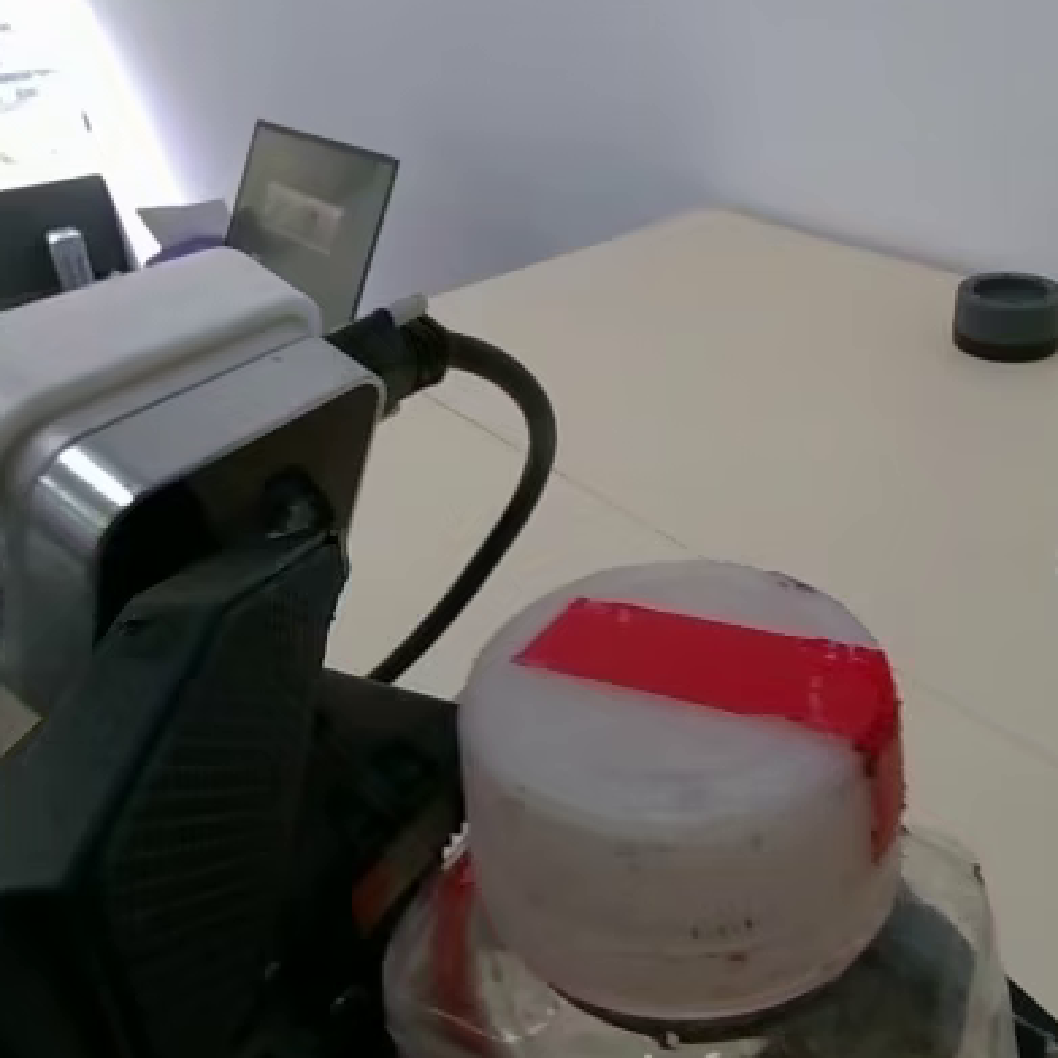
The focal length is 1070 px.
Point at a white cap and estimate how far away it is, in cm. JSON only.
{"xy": [685, 815], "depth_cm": 7.4}
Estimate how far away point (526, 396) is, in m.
0.181
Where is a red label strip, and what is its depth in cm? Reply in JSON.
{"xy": [823, 685], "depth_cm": 8.3}
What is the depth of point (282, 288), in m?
0.122
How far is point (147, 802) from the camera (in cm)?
6.3
